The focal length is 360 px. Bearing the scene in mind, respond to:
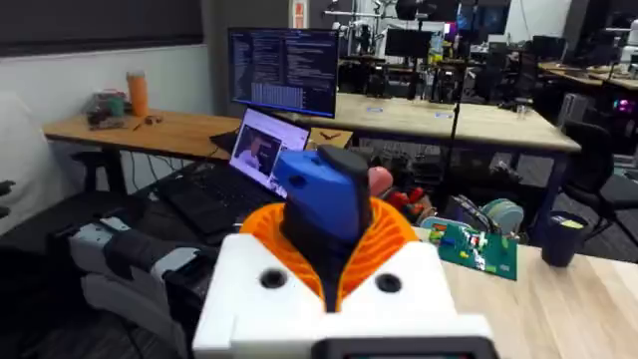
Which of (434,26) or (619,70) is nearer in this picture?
(619,70)

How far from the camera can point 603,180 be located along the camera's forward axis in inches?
75.64

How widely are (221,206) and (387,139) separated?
1.36 metres

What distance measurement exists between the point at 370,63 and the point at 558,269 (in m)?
3.16

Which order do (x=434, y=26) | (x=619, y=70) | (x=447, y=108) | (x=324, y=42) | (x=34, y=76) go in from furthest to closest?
(x=434, y=26) > (x=619, y=70) > (x=447, y=108) > (x=34, y=76) > (x=324, y=42)

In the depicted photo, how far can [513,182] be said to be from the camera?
7.032 ft

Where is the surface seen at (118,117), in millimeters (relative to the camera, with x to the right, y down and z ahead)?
(-1160, -322, 2057)

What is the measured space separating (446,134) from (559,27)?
192.52 inches

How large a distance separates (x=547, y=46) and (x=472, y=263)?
594.0 centimetres

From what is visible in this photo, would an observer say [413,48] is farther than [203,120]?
Yes

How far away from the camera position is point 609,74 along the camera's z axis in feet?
13.22

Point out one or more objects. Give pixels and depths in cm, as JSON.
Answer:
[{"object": "monitor", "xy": [284, 68], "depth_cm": 160.6}, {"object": "green circuit board", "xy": [477, 247], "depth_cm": 81.8}, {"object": "open laptop", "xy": [261, 150], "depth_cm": 108.9}]

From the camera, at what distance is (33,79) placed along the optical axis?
1.84 metres

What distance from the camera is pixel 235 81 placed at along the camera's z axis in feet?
5.84

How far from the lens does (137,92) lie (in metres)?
2.07

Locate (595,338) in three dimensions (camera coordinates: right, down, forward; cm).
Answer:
(44.4, 26.9, 59.4)

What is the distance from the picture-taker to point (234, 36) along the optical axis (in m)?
1.70

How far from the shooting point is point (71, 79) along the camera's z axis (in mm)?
2036
